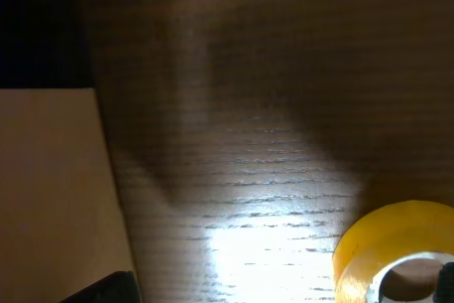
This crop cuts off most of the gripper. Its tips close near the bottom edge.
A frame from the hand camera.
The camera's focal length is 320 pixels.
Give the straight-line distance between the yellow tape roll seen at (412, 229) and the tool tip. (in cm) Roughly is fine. 5
